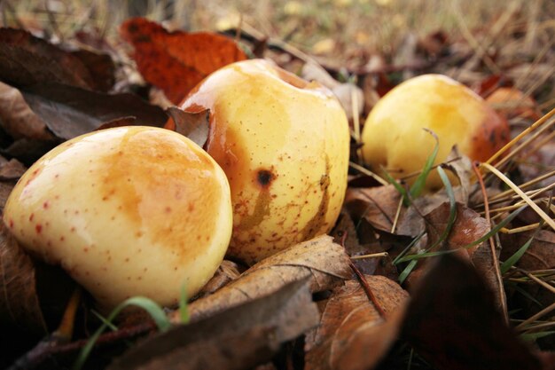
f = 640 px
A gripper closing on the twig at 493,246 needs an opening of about 2 millimeters.
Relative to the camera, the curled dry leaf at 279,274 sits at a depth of 196 millimeters.
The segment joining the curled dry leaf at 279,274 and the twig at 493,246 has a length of 77 millimeters.
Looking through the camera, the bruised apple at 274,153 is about 220 millimeters away.
